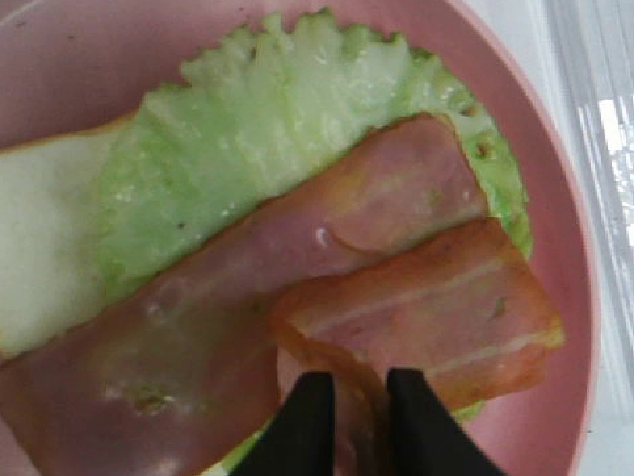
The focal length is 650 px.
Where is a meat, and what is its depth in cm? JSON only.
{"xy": [139, 397], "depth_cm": 13.6}
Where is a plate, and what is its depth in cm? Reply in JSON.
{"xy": [54, 46], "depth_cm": 15.3}
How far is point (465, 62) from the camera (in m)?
0.180
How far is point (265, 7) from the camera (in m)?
0.170
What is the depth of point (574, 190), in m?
0.192
